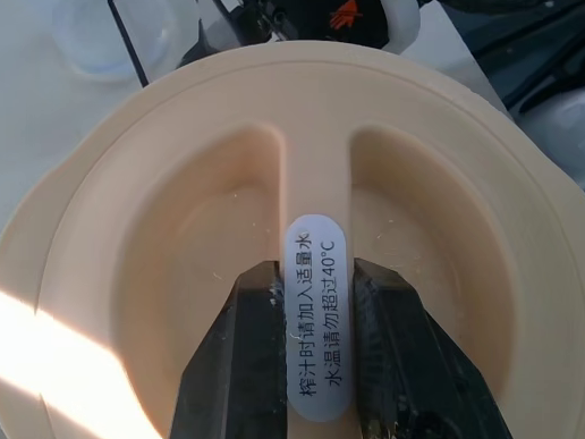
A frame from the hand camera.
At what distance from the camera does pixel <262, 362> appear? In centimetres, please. The depth is 6.4 centimetres.
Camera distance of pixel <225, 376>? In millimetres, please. I'd say 62 millimetres.
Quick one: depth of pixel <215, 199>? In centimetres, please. I'd estimate 12.2 centimetres.
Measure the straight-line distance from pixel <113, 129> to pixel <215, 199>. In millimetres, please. The distance is about 31 millimetres.
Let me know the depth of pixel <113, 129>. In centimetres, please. It's 11.3 centimetres away.
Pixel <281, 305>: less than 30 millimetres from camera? no
